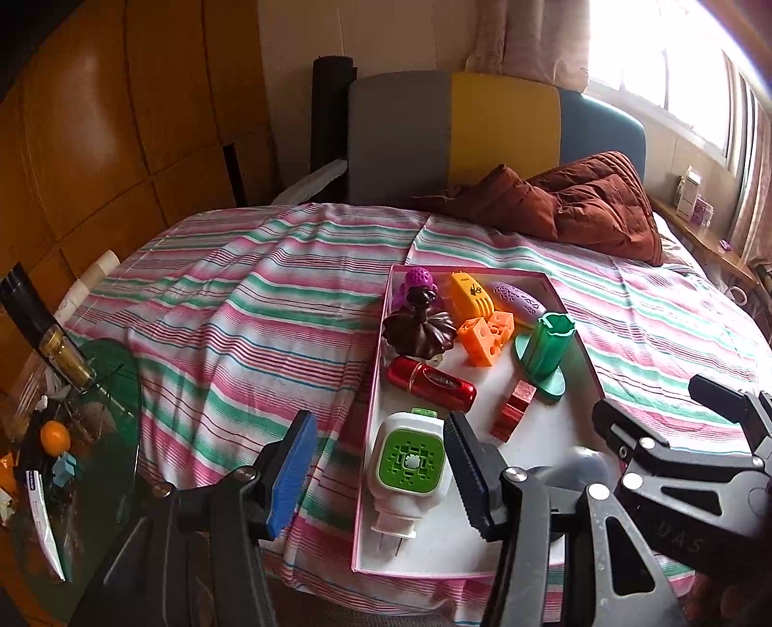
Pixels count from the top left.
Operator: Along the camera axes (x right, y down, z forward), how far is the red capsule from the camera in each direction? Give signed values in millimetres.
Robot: 39, 35, 219
